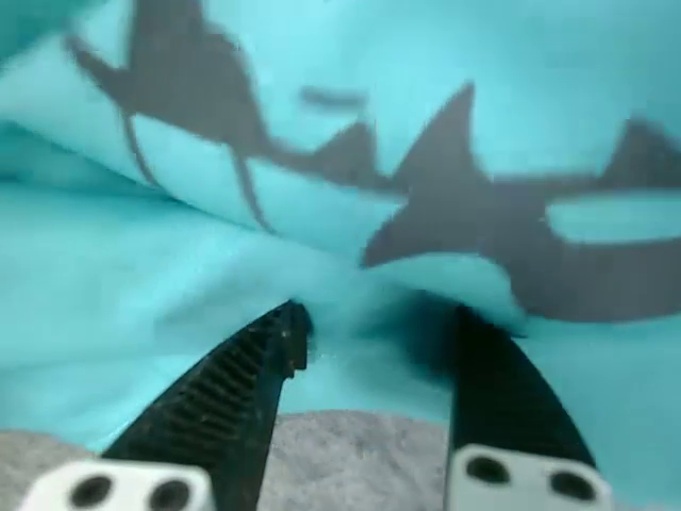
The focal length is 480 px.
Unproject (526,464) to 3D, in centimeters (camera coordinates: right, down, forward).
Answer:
(3.0, 3.4, 7.6)

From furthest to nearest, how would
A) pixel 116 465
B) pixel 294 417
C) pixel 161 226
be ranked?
pixel 294 417, pixel 161 226, pixel 116 465

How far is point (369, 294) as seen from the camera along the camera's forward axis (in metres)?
0.122

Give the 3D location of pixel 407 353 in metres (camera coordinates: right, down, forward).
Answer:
(0.019, 0.027, 0.127)

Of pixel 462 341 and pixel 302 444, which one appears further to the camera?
pixel 302 444

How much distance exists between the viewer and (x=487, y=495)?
0.071 meters

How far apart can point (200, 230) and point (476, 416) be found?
0.075 metres

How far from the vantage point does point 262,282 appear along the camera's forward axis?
0.123 meters

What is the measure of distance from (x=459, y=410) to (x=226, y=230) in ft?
0.220

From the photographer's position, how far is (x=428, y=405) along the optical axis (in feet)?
0.421

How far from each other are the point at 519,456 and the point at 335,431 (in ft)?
0.259

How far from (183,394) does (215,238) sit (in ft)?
0.127

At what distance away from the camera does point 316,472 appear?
0.513 feet

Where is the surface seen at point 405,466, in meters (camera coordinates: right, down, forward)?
(0.022, 0.068, 0.152)

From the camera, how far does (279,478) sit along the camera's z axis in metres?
0.159

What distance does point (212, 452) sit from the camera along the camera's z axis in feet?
0.273

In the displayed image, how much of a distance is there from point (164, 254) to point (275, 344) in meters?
0.036

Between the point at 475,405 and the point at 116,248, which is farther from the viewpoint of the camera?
the point at 116,248

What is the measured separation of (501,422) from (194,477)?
0.052m

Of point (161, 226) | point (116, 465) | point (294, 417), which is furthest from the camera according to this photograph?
point (294, 417)

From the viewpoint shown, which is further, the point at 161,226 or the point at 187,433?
the point at 161,226

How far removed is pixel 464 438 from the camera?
0.082m

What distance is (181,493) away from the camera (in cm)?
7.4
